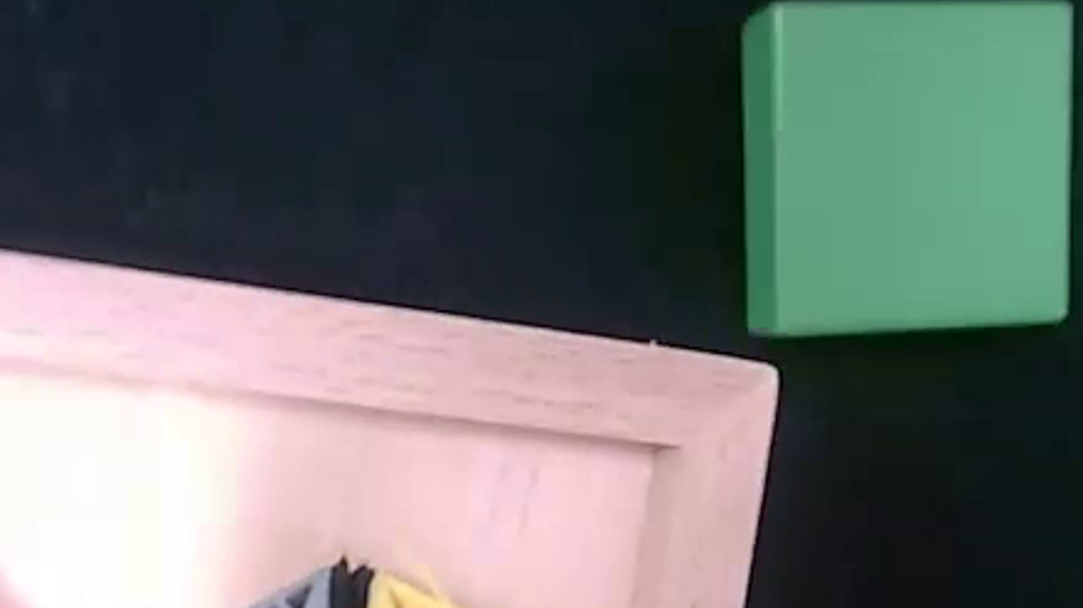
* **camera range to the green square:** 12.4 cm
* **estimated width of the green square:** 3.6 cm
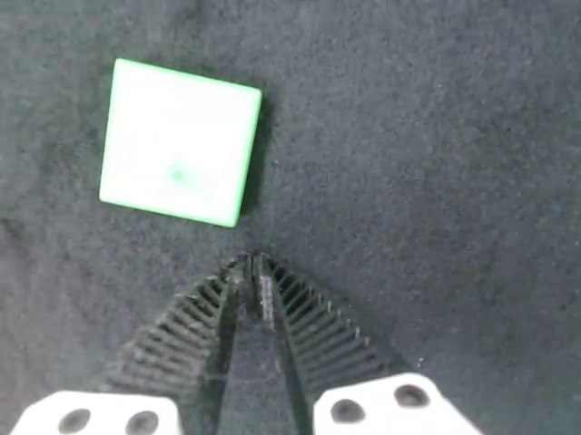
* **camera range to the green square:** 10.3 cm
